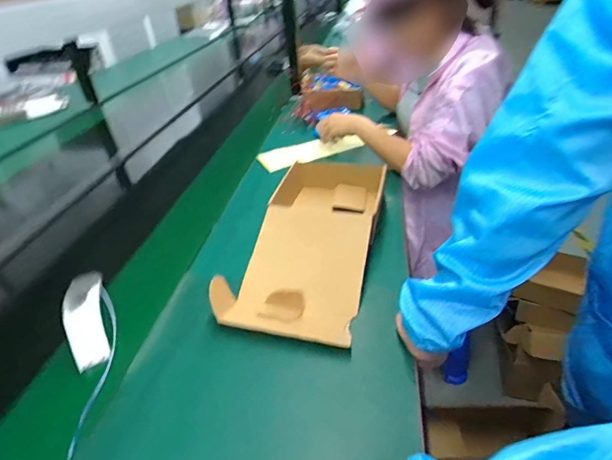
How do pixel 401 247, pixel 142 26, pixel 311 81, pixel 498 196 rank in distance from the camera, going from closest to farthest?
pixel 498 196 < pixel 401 247 < pixel 311 81 < pixel 142 26

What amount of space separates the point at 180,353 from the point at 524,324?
1.01 metres

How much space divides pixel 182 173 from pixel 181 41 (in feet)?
3.28

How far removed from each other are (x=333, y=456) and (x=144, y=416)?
0.846 feet

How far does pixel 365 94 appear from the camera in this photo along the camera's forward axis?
1199 millimetres

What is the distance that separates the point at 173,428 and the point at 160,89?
2.46 meters

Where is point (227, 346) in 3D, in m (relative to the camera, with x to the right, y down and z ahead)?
(-0.111, 0.166, 0.559)

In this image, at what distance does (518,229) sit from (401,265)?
0.780ft

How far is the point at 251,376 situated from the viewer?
0.56 m

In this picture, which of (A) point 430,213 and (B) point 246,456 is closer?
(B) point 246,456

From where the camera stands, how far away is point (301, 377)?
0.55m

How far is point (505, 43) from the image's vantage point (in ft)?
2.74

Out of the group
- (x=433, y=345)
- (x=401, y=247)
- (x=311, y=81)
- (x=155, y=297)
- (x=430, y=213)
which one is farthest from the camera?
(x=311, y=81)

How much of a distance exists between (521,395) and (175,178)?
172.9cm

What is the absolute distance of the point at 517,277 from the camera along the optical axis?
0.47 m

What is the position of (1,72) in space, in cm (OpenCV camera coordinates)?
(-162.6, -84.1, 209.8)

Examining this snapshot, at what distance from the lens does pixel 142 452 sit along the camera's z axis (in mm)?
507

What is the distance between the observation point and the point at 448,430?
2.991ft

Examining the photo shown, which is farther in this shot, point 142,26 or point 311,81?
point 142,26

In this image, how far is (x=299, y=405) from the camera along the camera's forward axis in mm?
545

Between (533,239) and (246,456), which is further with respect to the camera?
(246,456)

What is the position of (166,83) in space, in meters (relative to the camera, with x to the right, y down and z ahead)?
(-0.910, -0.957, 2.561)

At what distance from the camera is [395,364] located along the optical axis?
52.2cm
